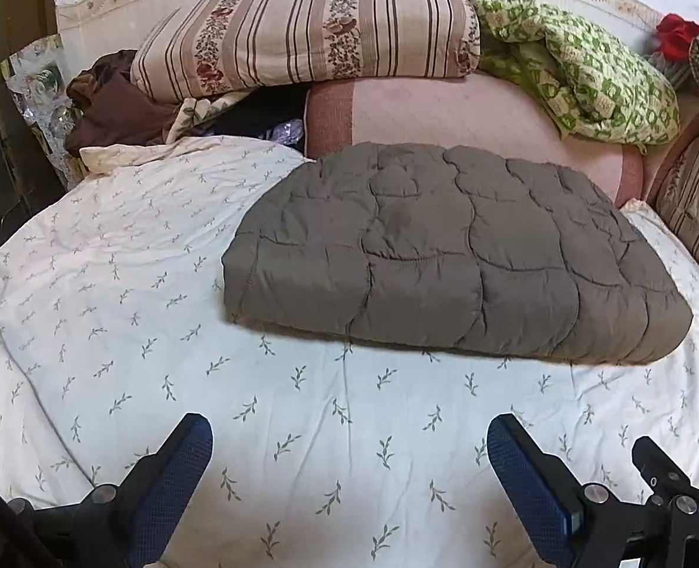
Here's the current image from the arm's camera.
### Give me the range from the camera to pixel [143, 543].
~0.056 meters.

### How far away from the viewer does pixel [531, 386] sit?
~0.299 meters.

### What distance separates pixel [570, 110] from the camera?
~0.572 meters.

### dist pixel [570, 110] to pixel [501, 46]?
~0.261 meters.

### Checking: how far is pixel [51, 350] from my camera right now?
~0.295 meters.

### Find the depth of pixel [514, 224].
~0.338 meters.

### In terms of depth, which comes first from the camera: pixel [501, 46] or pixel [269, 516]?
Pixel [269, 516].

